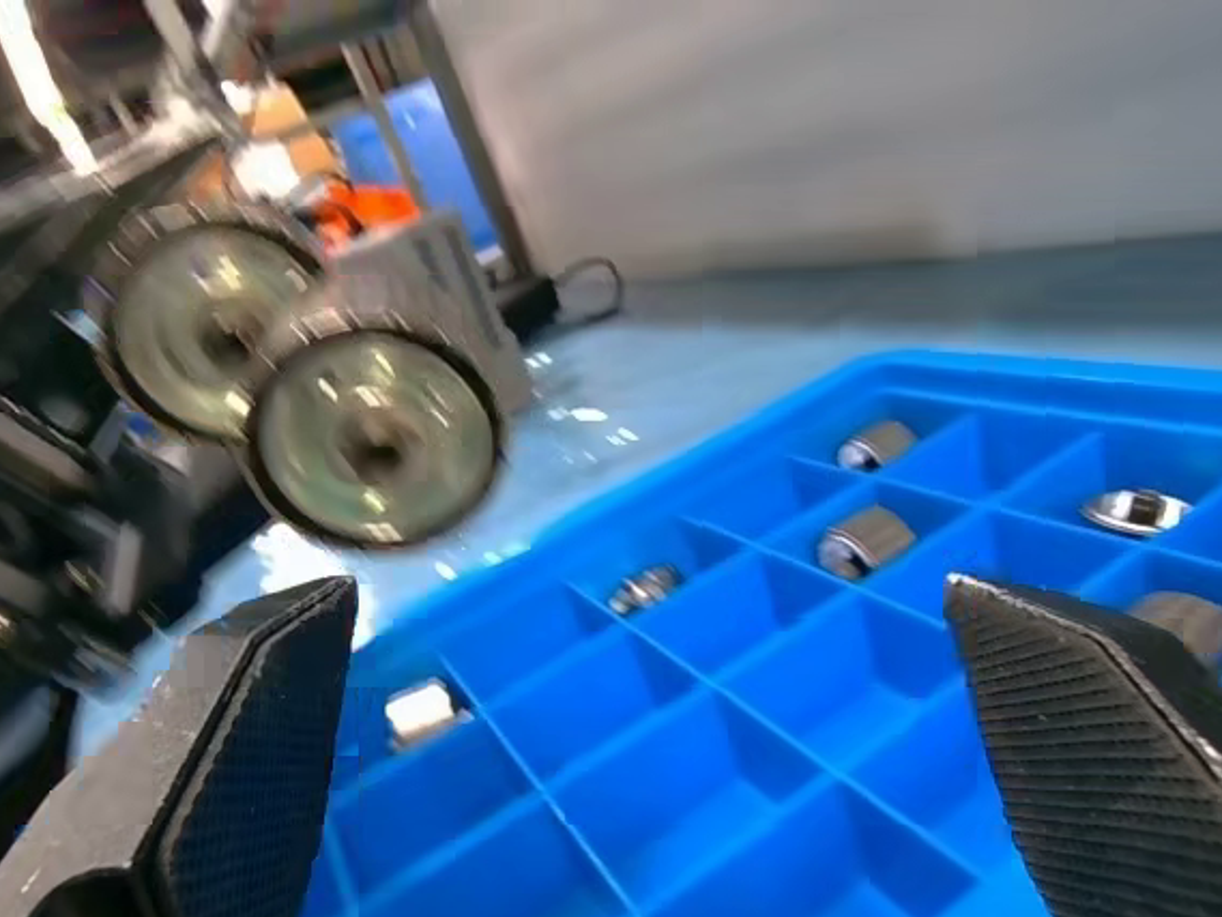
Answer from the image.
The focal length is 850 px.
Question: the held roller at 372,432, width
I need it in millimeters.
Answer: Maybe 33 millimeters.

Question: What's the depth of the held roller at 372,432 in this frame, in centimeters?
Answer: 11.7 centimeters, roughly.

